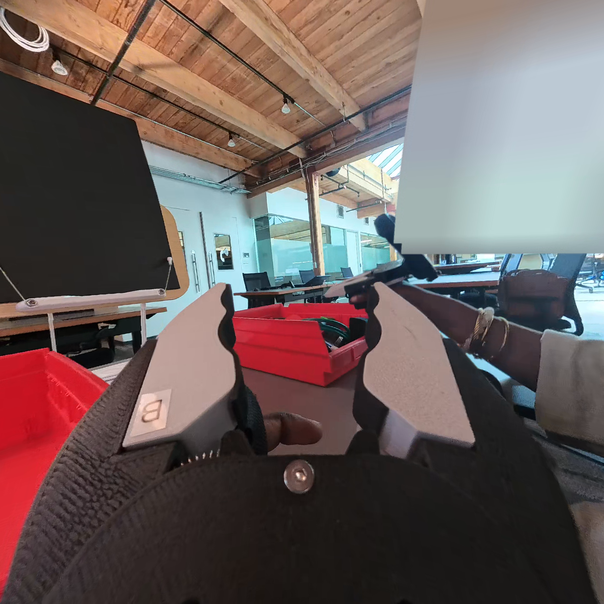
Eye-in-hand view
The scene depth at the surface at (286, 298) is 110 in.
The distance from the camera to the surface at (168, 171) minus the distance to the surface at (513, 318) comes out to 104 in.
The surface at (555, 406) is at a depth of 11 in.
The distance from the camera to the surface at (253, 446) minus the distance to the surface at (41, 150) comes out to -13 in.
